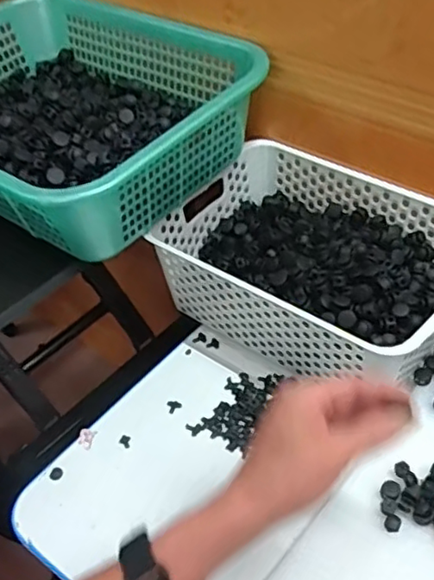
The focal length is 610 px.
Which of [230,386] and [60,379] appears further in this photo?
[60,379]

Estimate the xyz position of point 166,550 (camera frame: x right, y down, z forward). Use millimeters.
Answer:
(-33, 165, 368)

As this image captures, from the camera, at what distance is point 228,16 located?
700 mm

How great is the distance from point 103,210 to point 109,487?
251 mm

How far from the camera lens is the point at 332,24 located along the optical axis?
2.074 ft

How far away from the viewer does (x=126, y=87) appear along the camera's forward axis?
2.625 feet

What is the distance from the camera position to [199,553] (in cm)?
36.9

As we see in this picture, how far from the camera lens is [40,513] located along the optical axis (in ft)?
1.789

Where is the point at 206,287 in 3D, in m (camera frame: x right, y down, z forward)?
(-0.010, 0.002, 0.633)

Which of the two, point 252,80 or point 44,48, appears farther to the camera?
point 44,48

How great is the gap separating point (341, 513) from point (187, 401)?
0.638ft

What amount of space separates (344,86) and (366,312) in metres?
0.241

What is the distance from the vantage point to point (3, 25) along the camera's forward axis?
83.3 cm

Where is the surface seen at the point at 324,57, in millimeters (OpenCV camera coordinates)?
(107, -222, 660)

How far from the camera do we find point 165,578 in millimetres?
359

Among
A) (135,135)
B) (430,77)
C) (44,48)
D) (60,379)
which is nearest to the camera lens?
(430,77)

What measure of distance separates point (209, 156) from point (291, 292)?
0.159 m

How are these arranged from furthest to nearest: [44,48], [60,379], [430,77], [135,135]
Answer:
[44,48], [60,379], [135,135], [430,77]

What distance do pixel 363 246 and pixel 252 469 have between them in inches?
12.61

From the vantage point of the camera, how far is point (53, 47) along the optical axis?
2.809ft

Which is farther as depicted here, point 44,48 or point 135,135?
point 44,48

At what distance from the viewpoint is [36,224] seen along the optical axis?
64.1 centimetres

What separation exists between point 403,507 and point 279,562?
0.117m
